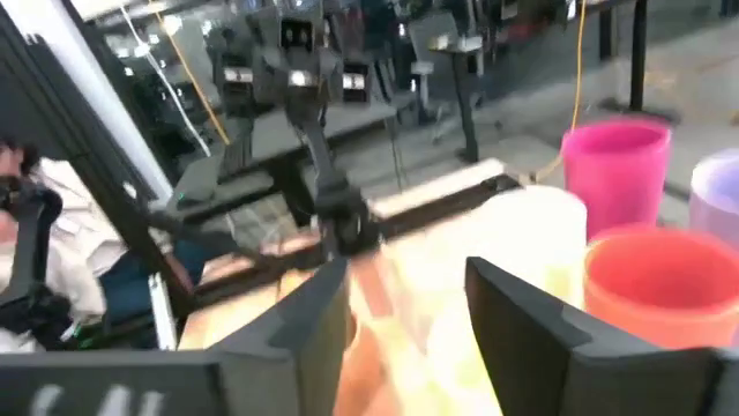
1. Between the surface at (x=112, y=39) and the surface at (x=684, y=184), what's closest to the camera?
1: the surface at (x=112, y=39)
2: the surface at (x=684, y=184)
2
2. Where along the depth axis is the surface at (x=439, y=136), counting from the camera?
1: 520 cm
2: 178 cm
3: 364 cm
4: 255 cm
3
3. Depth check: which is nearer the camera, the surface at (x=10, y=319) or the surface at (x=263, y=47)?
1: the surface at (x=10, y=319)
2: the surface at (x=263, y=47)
2
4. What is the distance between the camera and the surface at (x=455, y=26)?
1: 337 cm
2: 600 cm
1
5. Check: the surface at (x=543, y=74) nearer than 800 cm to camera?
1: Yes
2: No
1
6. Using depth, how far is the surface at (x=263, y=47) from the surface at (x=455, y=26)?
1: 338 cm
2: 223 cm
1
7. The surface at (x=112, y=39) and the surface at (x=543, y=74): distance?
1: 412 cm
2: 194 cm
1
